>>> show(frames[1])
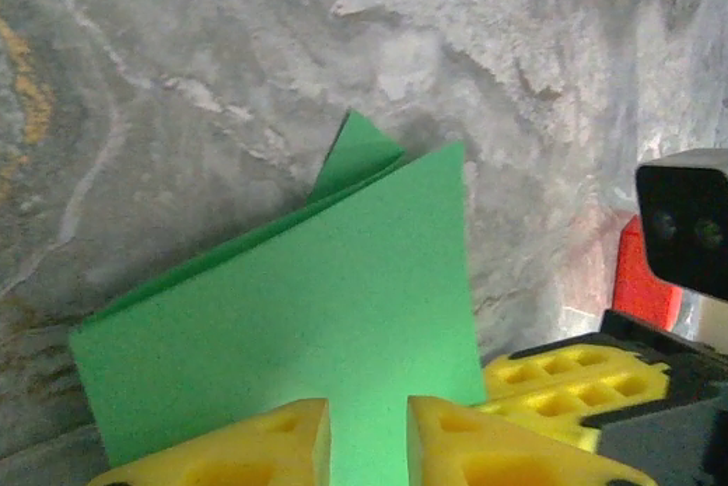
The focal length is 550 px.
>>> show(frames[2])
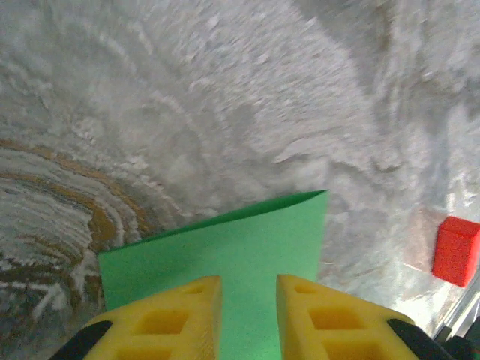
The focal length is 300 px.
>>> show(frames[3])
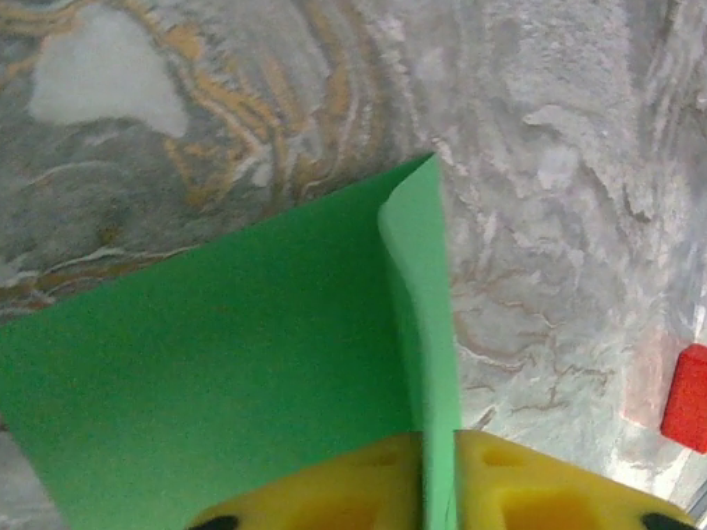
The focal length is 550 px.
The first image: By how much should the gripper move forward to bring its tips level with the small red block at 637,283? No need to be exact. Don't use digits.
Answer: eight inches
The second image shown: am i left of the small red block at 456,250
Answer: yes
